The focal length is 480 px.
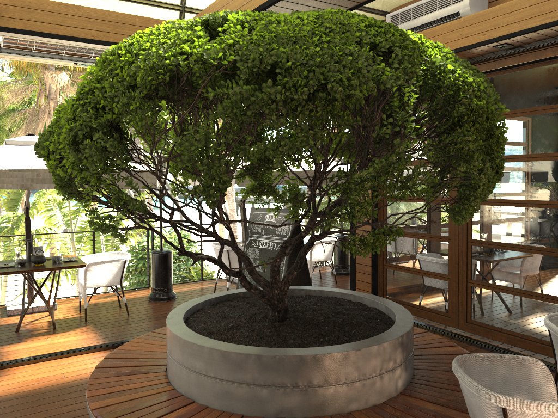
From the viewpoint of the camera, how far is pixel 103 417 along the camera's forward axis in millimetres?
2482

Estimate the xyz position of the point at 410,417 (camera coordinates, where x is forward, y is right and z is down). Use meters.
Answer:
(2.46, 0.67, 1.11)

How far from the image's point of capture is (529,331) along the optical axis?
188 inches

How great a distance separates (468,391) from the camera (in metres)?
2.33

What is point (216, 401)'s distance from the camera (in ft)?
8.44

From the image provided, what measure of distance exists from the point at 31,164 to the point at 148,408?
3.36 m

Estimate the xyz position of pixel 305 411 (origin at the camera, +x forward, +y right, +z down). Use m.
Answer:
(2.46, 0.13, 1.08)

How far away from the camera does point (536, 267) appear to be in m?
4.70

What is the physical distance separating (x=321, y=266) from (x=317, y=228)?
7779mm

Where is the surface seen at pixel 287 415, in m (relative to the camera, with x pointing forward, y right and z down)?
(2.46, 0.05, 1.10)

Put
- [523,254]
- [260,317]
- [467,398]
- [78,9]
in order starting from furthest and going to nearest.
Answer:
[523,254] > [78,9] > [260,317] > [467,398]

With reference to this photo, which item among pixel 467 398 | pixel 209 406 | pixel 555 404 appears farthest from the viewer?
pixel 209 406

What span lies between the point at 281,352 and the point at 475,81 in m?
1.62

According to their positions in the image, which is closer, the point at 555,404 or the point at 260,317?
the point at 555,404

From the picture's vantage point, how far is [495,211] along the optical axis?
506 centimetres

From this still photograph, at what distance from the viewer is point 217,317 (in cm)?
323

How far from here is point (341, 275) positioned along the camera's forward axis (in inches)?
344

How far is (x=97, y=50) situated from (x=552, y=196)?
455 centimetres

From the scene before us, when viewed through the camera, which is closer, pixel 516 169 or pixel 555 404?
pixel 555 404

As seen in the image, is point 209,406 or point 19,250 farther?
point 19,250

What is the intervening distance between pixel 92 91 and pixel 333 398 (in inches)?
75.0

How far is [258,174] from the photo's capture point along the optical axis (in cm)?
420

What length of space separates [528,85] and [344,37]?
11.4 ft
